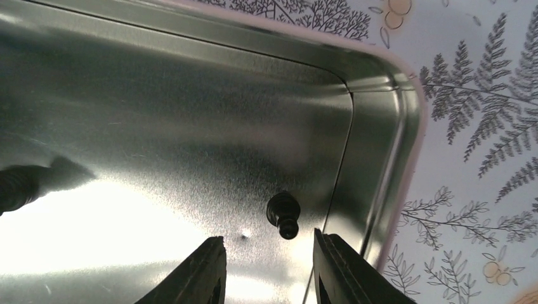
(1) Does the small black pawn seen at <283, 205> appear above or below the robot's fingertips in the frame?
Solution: above
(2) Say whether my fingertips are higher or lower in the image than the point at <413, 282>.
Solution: higher
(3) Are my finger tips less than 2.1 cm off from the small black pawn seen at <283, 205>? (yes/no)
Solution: no
